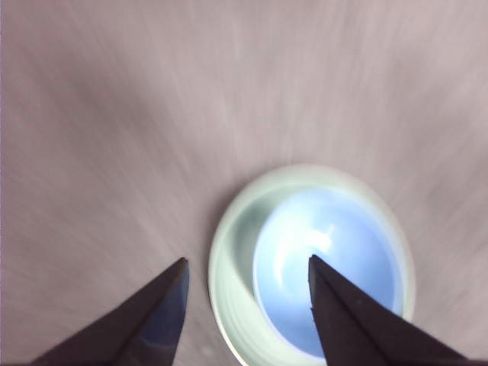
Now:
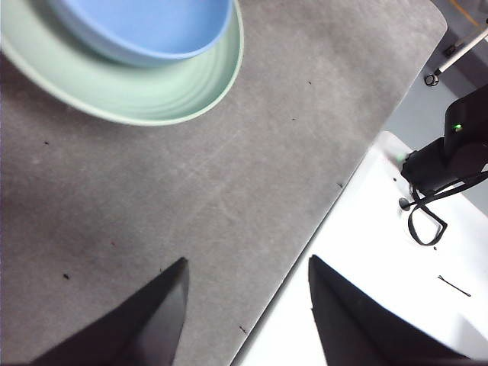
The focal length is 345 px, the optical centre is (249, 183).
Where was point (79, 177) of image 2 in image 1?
out of view
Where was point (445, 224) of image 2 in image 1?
out of view
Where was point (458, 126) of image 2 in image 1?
out of view
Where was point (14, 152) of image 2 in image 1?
out of view
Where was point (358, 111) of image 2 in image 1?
out of view
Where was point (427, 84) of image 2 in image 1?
out of view
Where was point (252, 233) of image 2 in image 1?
out of view
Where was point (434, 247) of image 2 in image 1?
out of view
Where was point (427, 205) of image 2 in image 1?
out of view
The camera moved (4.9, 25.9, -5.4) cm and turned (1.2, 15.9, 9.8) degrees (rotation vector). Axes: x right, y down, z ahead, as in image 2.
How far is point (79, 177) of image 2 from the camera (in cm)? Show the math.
Match in image 1: out of view, so can't triangulate
Estimated depth ~ 31.2 cm
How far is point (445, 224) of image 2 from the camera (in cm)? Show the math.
Match in image 1: out of view, so can't triangulate
Estimated depth ~ 49.8 cm
